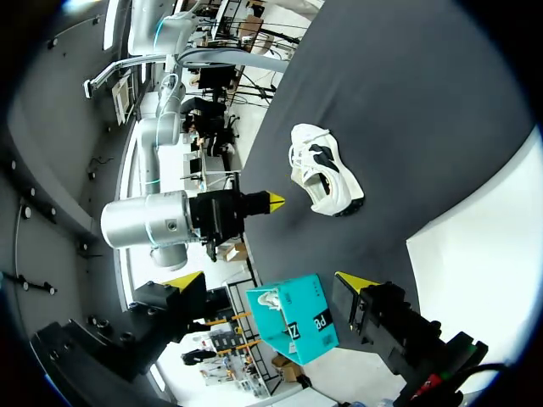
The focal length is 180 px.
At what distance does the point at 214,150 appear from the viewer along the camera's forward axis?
356.3 centimetres

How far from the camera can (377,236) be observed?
34.3 cm

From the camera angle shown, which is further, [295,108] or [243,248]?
[243,248]

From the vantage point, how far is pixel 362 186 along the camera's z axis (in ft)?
1.209

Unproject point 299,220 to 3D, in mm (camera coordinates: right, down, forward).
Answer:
(104, 45, 614)

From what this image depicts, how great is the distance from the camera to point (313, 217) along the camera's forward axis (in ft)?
1.785

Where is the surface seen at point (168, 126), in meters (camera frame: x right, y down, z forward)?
(-0.392, -0.314, 0.562)

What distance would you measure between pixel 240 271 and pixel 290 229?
9.742ft

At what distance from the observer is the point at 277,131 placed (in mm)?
664

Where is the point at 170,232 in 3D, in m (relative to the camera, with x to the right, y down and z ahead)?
(-0.175, 0.044, 0.279)

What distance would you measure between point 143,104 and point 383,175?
6155 mm

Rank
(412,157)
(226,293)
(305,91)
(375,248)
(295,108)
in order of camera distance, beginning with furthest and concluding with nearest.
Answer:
(226,293)
(295,108)
(305,91)
(375,248)
(412,157)

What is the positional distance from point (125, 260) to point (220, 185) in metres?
2.466

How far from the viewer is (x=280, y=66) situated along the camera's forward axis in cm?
83.8

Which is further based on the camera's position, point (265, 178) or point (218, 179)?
point (218, 179)

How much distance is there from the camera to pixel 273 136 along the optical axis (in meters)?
0.694

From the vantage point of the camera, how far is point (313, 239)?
1.828 ft

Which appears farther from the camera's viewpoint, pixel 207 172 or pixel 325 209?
pixel 207 172

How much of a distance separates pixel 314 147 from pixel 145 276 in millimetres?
3521

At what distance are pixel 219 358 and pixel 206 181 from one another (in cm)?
328.9

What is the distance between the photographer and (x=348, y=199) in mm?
376

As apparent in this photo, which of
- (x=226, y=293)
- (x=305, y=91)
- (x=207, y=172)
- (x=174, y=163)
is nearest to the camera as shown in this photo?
(x=305, y=91)

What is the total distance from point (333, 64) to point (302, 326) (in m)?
0.762
